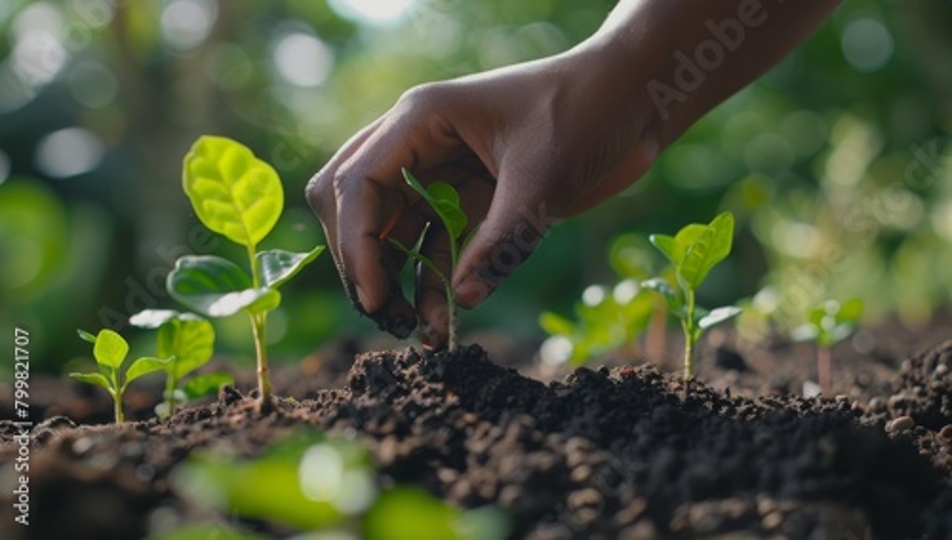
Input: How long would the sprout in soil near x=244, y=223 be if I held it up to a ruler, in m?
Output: It comes to about 0.135m.
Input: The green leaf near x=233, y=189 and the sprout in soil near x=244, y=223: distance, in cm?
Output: That's roughly 2.1cm.
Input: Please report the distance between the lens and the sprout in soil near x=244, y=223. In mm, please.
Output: Approximately 759mm.
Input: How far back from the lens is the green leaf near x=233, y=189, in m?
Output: Maybe 0.748m.
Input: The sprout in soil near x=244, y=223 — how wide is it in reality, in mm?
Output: It measures about 73mm.
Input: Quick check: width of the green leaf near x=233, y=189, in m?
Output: I'd say 0.043m.
